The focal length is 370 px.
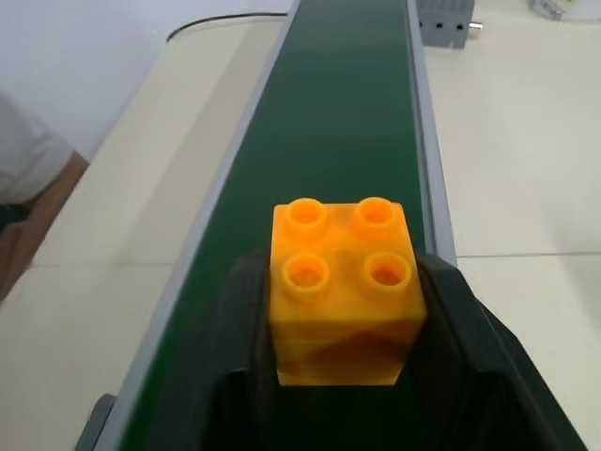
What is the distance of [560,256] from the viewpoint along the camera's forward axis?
0.682 ft

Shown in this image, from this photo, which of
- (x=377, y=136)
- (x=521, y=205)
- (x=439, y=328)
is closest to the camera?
(x=439, y=328)

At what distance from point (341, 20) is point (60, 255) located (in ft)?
0.83

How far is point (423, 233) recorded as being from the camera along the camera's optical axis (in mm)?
117

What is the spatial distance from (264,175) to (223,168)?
0.02 m

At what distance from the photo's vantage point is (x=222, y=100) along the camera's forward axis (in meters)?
0.35

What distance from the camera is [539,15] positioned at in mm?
402

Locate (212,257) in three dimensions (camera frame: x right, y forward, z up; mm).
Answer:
(-29, 122, -10)

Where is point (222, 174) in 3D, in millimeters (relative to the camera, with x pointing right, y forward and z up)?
(-33, 156, 22)

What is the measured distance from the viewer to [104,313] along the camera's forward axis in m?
0.21

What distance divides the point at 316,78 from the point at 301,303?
0.17 m

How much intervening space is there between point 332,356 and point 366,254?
0.02 metres

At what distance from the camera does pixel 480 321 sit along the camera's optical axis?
2.55 inches

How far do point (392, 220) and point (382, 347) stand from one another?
2.8 cm

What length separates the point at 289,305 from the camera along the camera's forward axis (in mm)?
74

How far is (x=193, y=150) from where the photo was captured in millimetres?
304

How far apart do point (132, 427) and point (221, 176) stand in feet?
0.31

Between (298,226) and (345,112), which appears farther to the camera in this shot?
(345,112)

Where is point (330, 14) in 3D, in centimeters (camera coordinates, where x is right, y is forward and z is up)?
(2.2, 27.3, 15.8)

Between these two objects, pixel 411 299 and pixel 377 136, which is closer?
pixel 411 299

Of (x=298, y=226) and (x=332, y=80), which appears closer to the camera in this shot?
(x=298, y=226)

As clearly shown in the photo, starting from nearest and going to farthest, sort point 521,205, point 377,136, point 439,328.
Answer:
point 439,328 → point 377,136 → point 521,205

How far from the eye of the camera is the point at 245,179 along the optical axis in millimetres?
153
